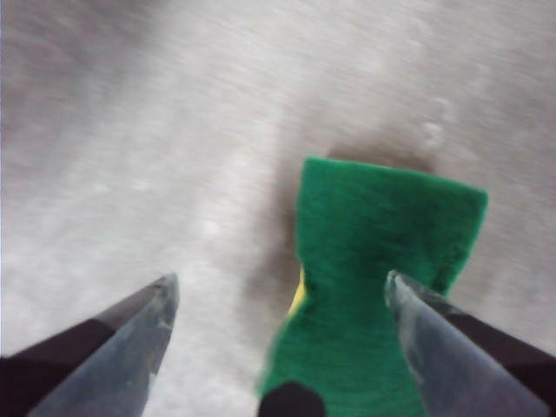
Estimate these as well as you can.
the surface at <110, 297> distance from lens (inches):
7.3
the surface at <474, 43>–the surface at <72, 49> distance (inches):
7.6
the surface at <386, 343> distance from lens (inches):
6.8
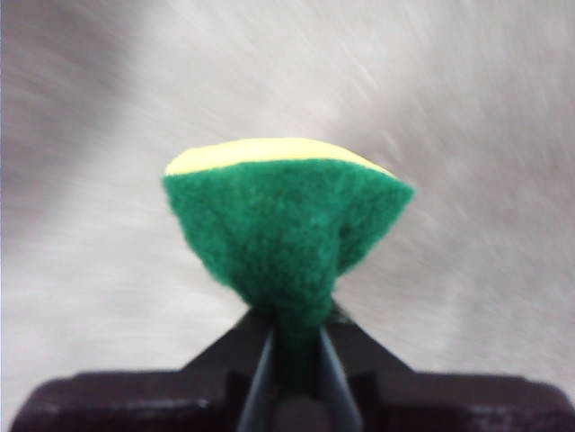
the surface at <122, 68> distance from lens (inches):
8.9
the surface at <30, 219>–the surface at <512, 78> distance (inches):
10.7
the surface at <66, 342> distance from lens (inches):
8.5
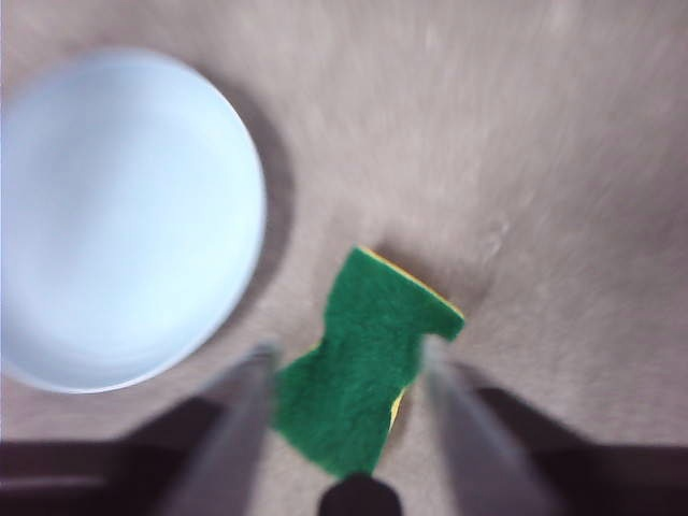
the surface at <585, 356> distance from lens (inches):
10.0
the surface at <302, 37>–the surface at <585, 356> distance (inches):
10.2
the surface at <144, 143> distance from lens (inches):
12.4
